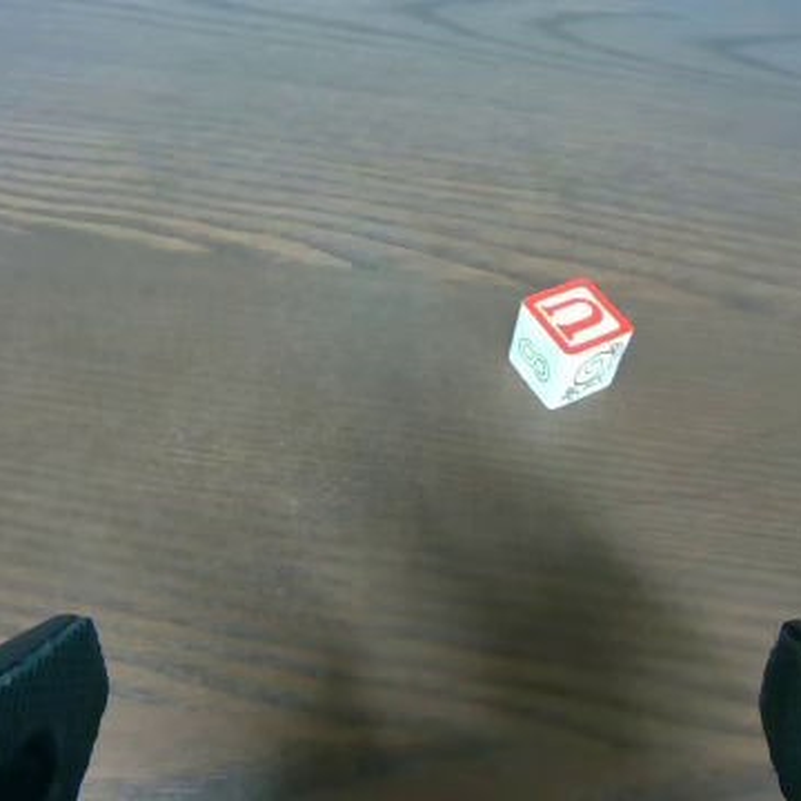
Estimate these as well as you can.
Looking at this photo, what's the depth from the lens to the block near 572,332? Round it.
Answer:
0.25 meters.
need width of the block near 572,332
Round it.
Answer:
0.04 meters.
